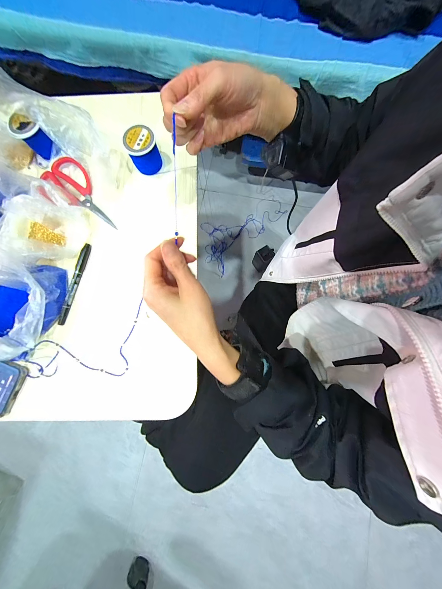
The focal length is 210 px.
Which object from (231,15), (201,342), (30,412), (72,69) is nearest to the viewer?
(201,342)

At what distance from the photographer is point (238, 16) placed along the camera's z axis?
0.484 meters

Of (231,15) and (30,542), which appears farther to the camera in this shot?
(30,542)

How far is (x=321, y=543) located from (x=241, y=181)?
4.419 ft

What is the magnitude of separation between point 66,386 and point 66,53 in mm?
805

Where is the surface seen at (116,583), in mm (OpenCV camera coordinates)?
(-336, 924, 679)

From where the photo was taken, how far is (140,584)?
25.23 inches

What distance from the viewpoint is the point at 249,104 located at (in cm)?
23.0

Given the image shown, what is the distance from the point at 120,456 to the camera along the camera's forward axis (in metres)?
0.759

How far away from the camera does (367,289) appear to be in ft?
0.855

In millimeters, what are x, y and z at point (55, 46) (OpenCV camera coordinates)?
(-418, -624, 534)

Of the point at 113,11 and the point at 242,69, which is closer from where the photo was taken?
the point at 242,69

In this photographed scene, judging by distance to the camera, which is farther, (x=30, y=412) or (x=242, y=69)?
(x=30, y=412)

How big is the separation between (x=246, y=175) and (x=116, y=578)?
1515 mm

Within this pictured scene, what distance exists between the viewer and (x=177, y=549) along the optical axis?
2.267 feet

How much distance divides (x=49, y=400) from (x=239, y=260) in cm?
71.4

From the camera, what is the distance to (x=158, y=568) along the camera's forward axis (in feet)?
2.225

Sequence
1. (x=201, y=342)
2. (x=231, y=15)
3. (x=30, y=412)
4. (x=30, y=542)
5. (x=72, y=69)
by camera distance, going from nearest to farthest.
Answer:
(x=201, y=342)
(x=30, y=412)
(x=231, y=15)
(x=72, y=69)
(x=30, y=542)

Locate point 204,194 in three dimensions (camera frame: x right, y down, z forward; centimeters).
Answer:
(-7.0, -43.6, 92.0)

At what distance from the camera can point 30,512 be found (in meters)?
0.707

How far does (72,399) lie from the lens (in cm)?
32.6

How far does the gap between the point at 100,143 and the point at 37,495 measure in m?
1.085

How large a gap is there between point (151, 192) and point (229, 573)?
112.4 cm
